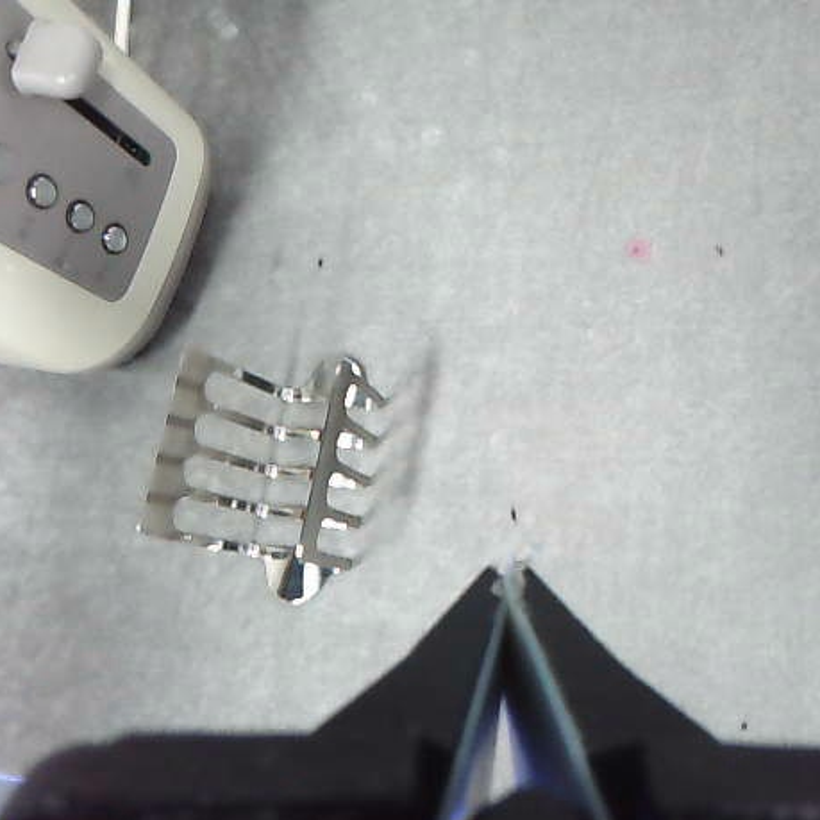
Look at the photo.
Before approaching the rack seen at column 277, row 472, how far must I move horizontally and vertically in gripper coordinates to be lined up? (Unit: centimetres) 11.3 centimetres left; 8.4 centimetres down
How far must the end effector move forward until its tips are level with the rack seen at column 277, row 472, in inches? approx. 9.0 inches
